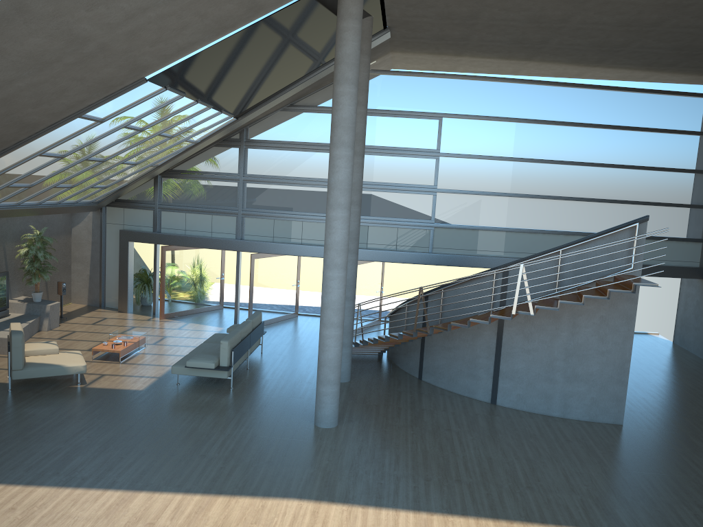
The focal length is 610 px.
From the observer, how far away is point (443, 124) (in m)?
15.2

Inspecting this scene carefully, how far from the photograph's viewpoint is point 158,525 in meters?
6.66

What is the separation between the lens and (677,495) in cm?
810

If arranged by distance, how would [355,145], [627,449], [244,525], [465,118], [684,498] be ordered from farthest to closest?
1. [465,118]
2. [355,145]
3. [627,449]
4. [684,498]
5. [244,525]

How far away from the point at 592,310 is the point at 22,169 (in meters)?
10.2

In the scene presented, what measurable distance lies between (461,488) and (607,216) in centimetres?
1029

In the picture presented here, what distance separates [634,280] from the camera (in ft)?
30.6

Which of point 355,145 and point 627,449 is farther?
point 355,145

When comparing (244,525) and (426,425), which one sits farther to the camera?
(426,425)

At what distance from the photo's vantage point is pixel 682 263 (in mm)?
16085

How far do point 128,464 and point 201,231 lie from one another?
8.96 m

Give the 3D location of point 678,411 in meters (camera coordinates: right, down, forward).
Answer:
(6.16, 2.78, 11.46)

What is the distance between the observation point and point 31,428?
8.96m

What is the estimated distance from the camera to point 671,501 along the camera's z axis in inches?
312

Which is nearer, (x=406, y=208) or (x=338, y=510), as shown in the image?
(x=338, y=510)

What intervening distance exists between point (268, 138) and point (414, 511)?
1072 centimetres

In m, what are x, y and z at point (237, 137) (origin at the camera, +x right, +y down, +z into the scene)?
(-2.93, -3.25, 15.70)

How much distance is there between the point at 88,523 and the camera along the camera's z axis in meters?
6.62

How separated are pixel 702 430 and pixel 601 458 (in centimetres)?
270

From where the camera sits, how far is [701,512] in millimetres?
7700

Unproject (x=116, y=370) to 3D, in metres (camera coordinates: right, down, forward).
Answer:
(-4.56, 2.08, 11.80)

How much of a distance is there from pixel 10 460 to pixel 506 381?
7.92 m

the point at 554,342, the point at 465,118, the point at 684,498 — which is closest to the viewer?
the point at 684,498
